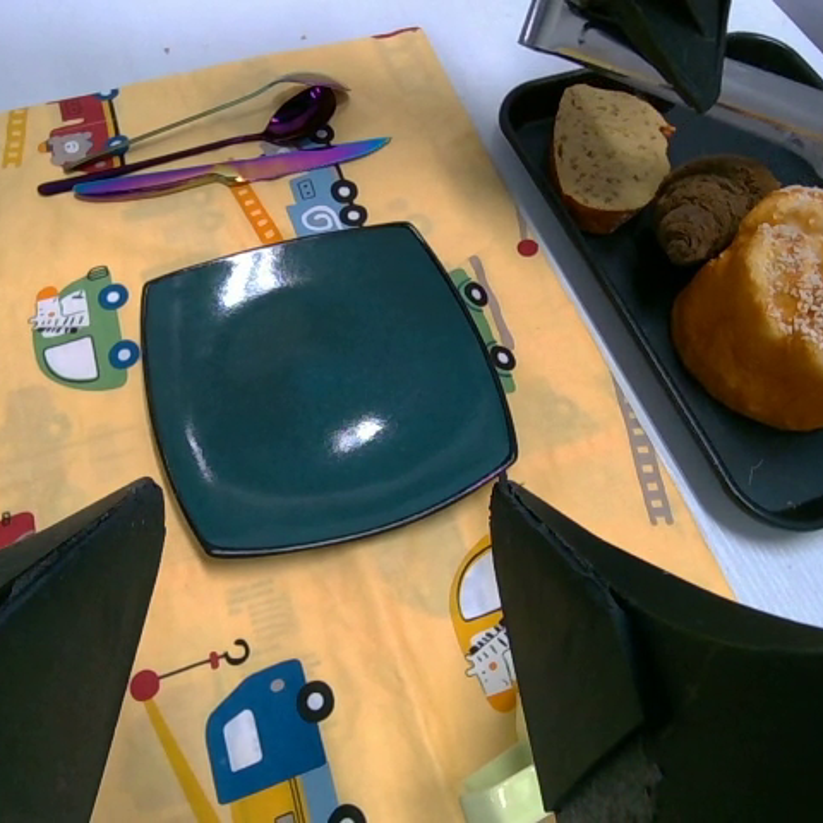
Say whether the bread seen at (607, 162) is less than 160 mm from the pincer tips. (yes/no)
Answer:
no
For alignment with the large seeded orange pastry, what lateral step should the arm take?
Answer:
right: 222 mm
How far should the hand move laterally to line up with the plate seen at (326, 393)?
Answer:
left: 10 mm
